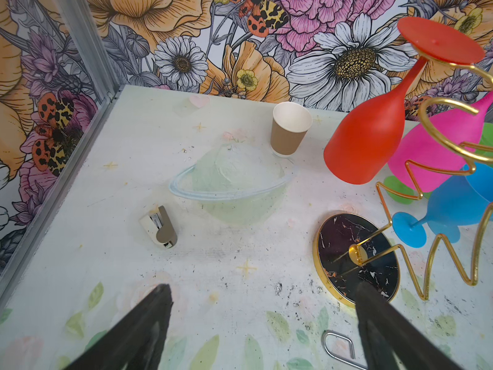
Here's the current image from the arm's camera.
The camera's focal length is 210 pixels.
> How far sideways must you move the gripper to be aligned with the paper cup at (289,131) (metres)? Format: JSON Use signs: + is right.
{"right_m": 0.056}
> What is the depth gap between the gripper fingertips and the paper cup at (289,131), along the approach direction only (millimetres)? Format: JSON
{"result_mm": 348}
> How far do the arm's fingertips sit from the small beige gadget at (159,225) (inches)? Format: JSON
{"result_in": 11.6}
